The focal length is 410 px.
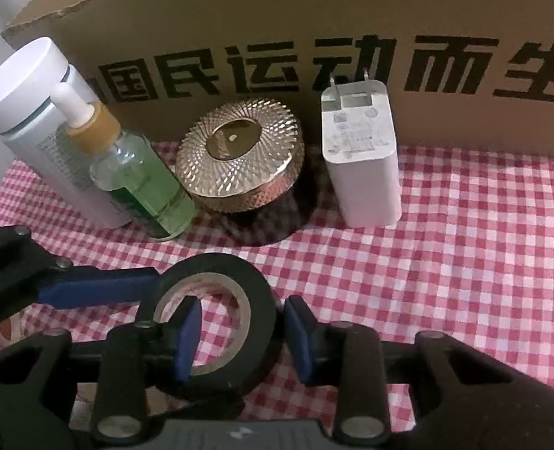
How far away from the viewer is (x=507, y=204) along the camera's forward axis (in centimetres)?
16.8

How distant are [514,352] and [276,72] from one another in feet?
0.511

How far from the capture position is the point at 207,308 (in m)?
0.169

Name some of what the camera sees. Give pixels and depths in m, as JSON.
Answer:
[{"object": "black tape roll", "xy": [208, 267], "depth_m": 0.168}, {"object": "red-checked cloth", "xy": [511, 286], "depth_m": 0.151}]

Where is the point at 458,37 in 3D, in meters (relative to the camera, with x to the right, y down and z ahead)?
(0.069, -0.069, 0.131)

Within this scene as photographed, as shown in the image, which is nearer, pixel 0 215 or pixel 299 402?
pixel 299 402

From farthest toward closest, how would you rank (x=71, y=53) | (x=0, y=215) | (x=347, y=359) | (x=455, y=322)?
(x=0, y=215) > (x=71, y=53) > (x=455, y=322) > (x=347, y=359)

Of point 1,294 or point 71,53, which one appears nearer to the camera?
point 1,294

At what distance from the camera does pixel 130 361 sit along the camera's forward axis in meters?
0.080

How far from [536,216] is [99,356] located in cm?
17.9

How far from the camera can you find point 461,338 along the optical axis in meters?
0.148

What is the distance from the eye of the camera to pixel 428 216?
17.8cm

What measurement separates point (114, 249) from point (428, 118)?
18.1cm

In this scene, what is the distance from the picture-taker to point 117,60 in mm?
188

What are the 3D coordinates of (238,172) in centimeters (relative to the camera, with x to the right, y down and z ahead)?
(-1.6, -2.2, 16.9)

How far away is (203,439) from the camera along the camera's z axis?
0.056 m

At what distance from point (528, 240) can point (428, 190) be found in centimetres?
5.4

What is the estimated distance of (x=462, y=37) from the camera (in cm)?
13.0
